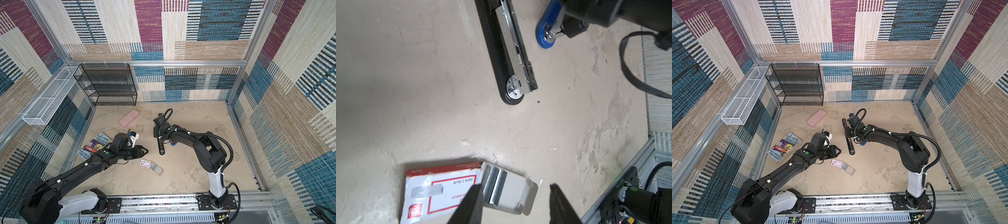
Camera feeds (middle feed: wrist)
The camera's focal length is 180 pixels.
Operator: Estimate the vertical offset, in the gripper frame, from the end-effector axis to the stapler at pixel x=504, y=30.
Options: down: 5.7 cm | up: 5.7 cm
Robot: up: 5.7 cm
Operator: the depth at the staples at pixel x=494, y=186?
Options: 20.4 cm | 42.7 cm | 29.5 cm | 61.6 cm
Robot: 20.4 cm
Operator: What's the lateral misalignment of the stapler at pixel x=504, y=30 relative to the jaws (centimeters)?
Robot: left: 0.8 cm
